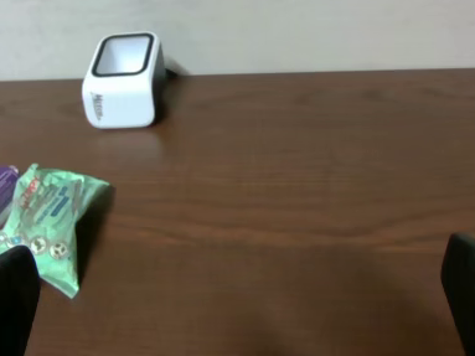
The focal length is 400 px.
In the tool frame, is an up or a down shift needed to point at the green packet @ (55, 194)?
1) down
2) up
1)
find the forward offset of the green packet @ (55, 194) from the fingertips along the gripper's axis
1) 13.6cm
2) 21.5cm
2)
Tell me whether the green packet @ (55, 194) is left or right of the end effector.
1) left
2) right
1)
